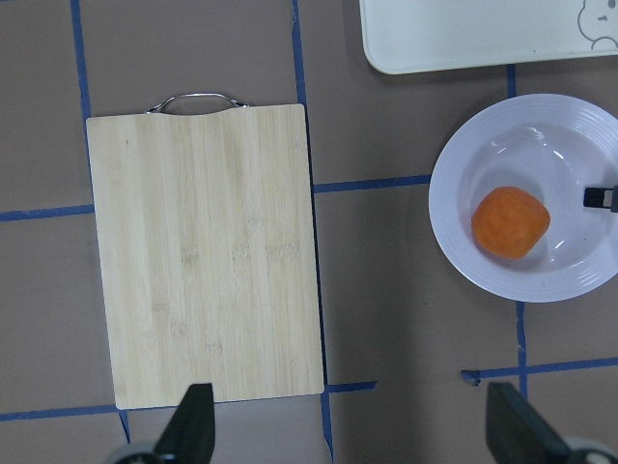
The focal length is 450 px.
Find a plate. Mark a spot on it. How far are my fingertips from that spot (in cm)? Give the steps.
Where the fingertips would meet: at (346, 394), depth ≈ 16.0 cm
Plate: at (450, 226), depth ≈ 50.1 cm
Forward = object depth - fingertip depth = 50.1 - 16.0 = 34.1 cm
Right of the fingertips ≈ 14.2 cm
Down from the fingertips ≈ -6.4 cm
Distance = √(forward² + right² + down²) = √(34.1² + 14.2² + (-6.4)²) = 37.5 cm
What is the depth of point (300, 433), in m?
0.537
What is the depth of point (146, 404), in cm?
52.1
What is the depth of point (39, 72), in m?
0.494
